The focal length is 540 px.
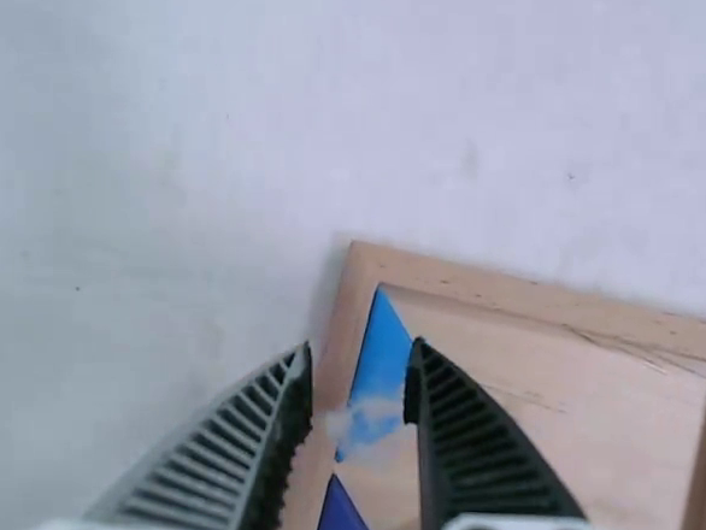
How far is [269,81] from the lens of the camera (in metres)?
0.157

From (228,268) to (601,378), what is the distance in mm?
107

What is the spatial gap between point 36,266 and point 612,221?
0.162m

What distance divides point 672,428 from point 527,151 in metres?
0.085

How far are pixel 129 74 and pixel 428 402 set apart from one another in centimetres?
12.5

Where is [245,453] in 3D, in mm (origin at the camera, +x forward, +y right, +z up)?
(92, -18, -32)

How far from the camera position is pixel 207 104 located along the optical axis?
0.157 m

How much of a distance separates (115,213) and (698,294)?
6.46 inches

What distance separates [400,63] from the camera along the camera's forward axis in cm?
15.8

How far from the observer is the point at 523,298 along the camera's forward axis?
0.145m

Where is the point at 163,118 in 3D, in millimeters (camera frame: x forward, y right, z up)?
(157, -55, 42)

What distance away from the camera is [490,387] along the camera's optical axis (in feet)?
0.488

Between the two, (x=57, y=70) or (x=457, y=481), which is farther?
(x=57, y=70)

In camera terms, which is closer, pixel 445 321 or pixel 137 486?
pixel 137 486

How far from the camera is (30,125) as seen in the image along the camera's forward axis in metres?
0.156

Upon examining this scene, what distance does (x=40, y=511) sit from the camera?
14.8 cm

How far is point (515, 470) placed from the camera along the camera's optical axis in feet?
0.292

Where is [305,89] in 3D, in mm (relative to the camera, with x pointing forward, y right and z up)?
(157, -14, 51)

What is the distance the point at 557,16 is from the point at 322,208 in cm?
8.7

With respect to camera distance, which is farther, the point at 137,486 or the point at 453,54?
the point at 453,54

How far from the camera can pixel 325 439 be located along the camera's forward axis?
5.64 inches
